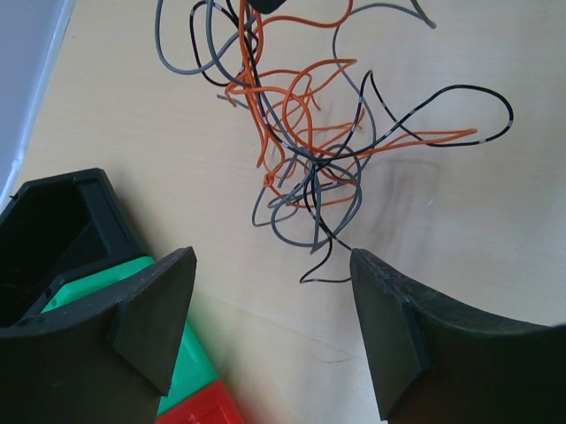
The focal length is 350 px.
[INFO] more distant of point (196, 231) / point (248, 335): Point (196, 231)
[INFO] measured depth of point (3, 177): 0.487 metres
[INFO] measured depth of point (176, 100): 0.358 metres
